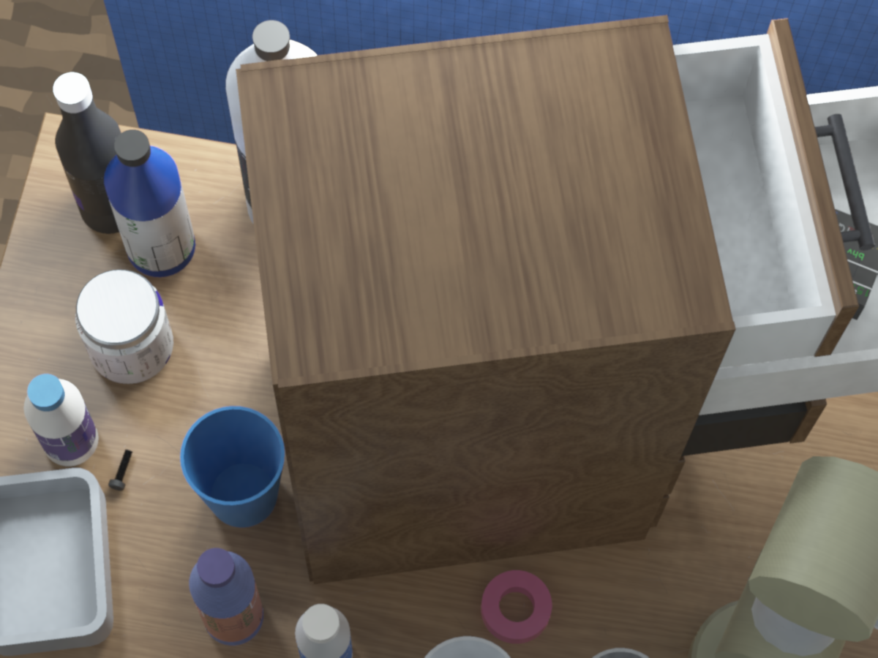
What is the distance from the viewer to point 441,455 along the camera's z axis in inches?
54.73

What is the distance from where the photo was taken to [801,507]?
1.281 metres

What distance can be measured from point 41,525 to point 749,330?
73.3 cm

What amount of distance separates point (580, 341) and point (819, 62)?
2.589 feet

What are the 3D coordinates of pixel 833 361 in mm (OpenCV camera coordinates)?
(287, 24, 1359)

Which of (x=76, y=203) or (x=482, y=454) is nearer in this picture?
(x=482, y=454)

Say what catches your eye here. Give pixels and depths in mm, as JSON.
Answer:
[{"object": "cup", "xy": [234, 463], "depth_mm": 1715}]

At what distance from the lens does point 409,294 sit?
1238mm

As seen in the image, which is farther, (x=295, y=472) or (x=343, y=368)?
(x=295, y=472)

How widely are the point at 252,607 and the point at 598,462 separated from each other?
1.100 ft

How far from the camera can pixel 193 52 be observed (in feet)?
6.943

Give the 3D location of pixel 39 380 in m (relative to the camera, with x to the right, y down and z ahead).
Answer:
(-0.343, 0.044, 1.610)

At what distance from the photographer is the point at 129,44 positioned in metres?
2.125

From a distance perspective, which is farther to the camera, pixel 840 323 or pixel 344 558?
pixel 344 558

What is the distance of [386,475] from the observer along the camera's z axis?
4.644 feet

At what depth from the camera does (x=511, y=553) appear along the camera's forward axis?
66.07 inches

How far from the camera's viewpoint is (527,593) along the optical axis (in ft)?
5.477

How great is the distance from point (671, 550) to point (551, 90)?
55.9 cm
